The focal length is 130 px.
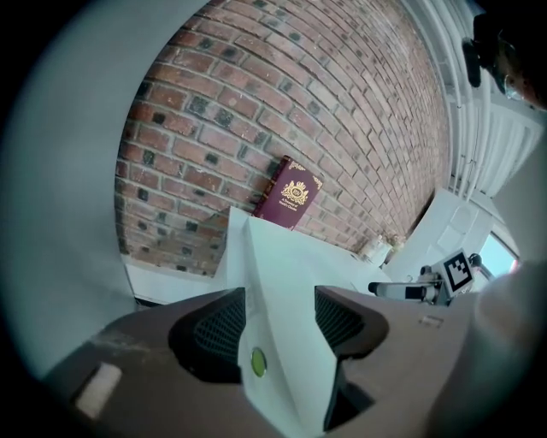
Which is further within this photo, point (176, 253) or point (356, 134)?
point (176, 253)

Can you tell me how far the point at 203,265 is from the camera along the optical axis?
49.6 centimetres

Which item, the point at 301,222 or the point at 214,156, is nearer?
the point at 214,156

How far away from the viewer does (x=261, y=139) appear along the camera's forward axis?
0.328 meters

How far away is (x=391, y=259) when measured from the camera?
1142 mm

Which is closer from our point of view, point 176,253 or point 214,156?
point 214,156

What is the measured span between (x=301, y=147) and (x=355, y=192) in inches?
13.60

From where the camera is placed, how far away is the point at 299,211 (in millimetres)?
438

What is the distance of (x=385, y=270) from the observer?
3.484 ft

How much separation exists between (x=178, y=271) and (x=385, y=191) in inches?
44.66

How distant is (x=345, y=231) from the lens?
663mm

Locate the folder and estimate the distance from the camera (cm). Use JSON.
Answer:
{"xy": [291, 193], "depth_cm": 39.1}

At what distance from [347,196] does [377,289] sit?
0.458m

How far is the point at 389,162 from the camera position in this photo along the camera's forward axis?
50.1cm

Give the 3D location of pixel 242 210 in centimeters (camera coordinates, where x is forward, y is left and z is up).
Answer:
(42.1, 11.6, 3.7)

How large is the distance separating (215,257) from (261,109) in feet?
1.782

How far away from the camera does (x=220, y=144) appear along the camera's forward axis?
30.1 centimetres

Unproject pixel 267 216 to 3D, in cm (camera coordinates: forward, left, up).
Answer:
(40.5, 2.8, 1.6)
